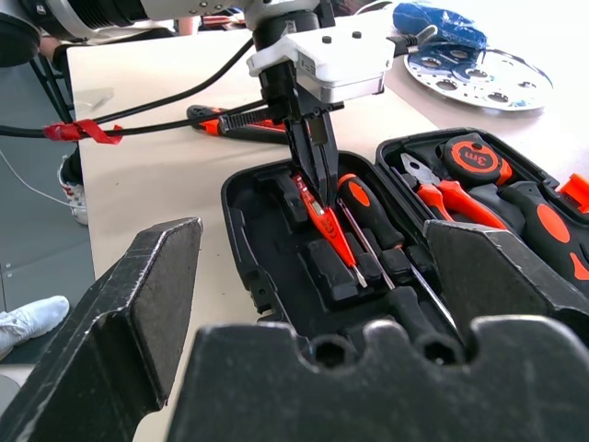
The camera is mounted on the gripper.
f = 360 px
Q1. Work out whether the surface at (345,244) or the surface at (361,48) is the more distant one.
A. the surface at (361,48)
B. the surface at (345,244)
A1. B. the surface at (345,244)

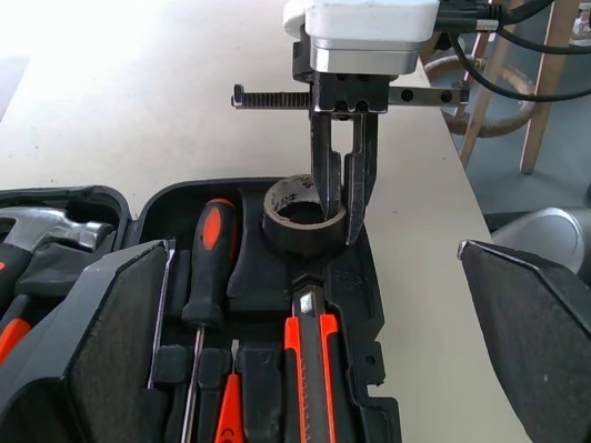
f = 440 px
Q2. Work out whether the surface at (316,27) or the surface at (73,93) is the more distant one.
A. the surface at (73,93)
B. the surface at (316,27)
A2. A. the surface at (73,93)

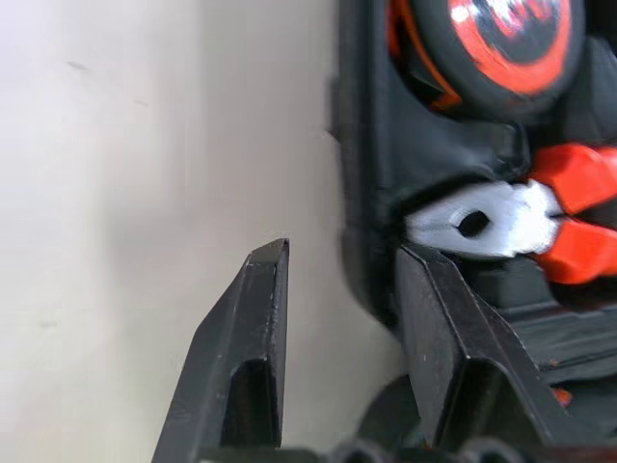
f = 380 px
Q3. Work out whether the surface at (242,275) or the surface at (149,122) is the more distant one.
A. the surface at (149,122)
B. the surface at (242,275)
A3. A. the surface at (149,122)

